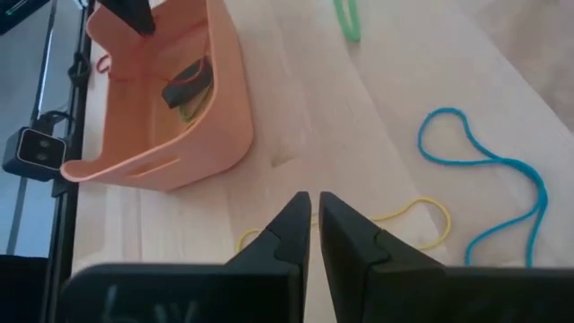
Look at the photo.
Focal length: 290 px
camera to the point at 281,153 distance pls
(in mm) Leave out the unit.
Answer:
245
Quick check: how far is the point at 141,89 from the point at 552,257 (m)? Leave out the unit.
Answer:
0.369
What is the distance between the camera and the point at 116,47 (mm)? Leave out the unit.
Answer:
303
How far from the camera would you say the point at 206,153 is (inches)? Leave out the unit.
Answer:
8.3
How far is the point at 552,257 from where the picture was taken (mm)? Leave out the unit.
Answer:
157
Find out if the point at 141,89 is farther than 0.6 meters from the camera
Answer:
no
